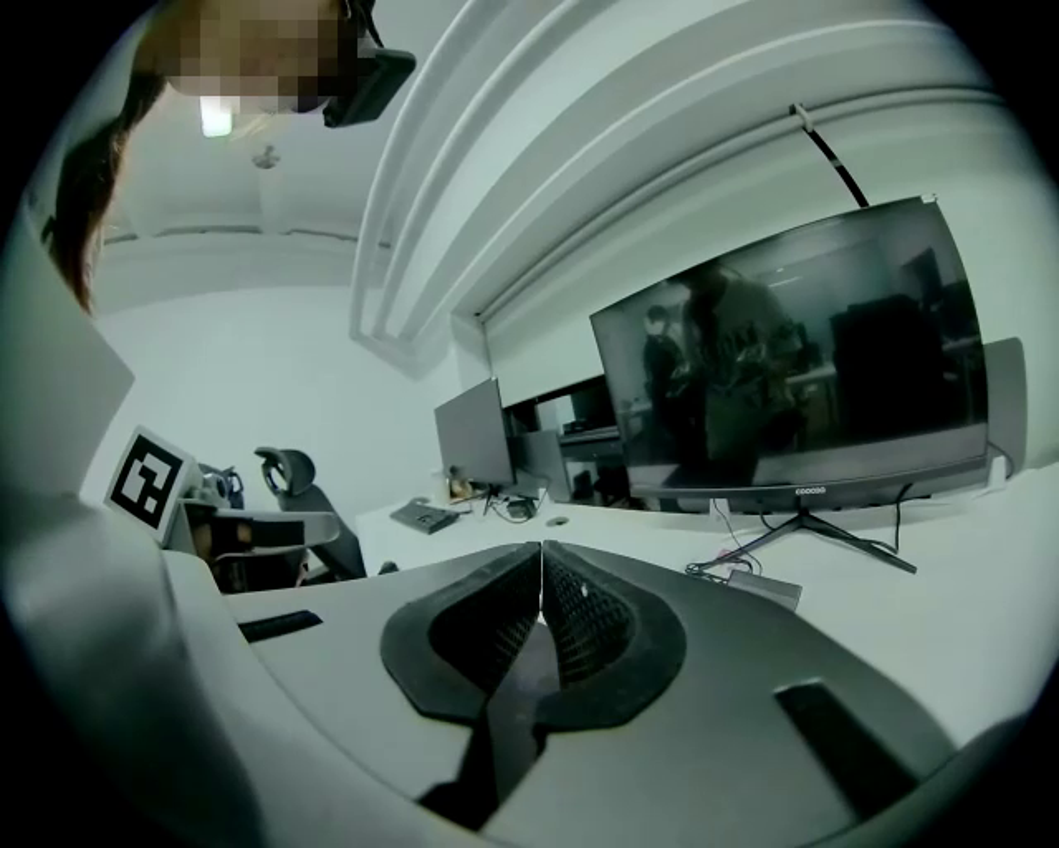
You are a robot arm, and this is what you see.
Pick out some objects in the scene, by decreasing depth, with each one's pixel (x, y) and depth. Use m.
gray monitor: [472, 429], 0.922 m
gray monitor: [538, 454], 0.814 m
black keyboard: [426, 519], 0.803 m
black cable: [700, 570], 0.305 m
black cable: [740, 555], 0.300 m

